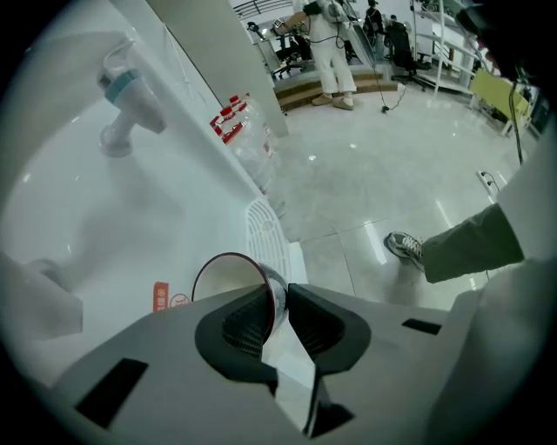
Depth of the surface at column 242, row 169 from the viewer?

It's roughly 0.217 m from the lens.

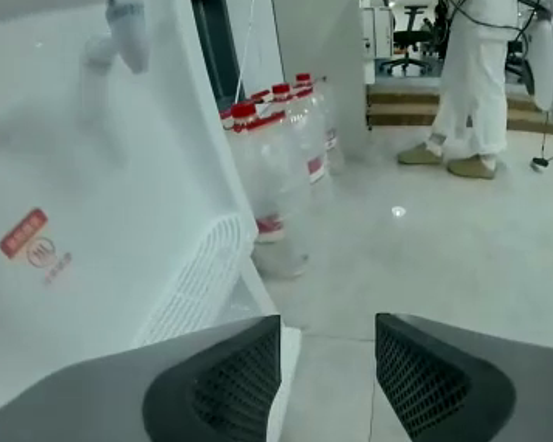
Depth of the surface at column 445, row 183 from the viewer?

It's roughly 0.995 m from the lens.

